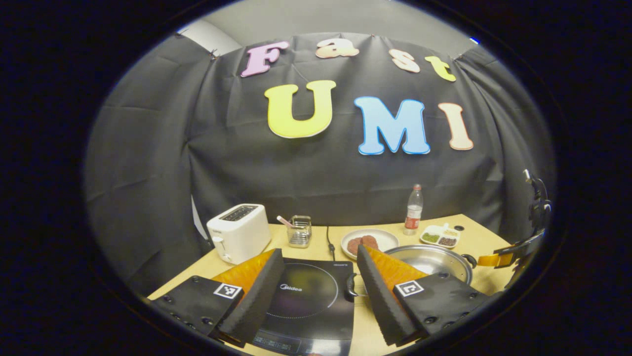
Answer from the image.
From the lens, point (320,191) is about 71.9 cm away.
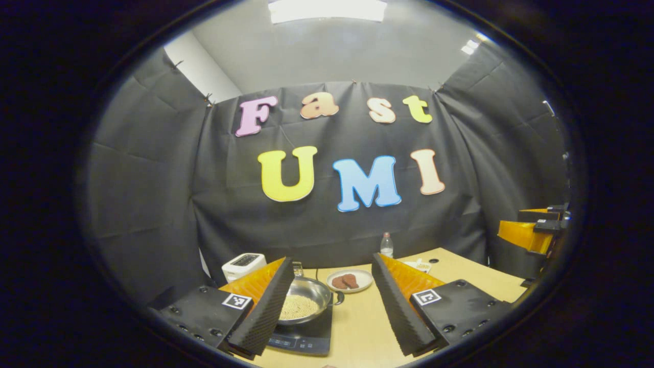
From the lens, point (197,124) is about 90.7 cm away.
